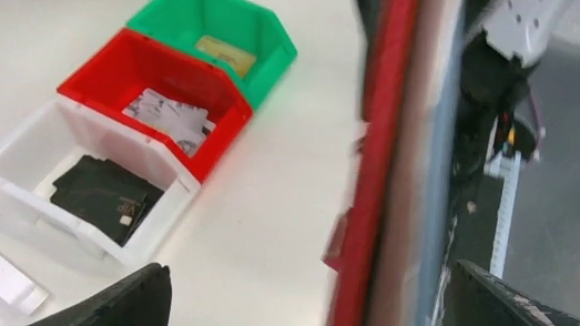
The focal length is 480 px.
the white bin_width = 123 millimetres
the white bin distance from lens = 542 millimetres
the white bin overall length = 186 millimetres
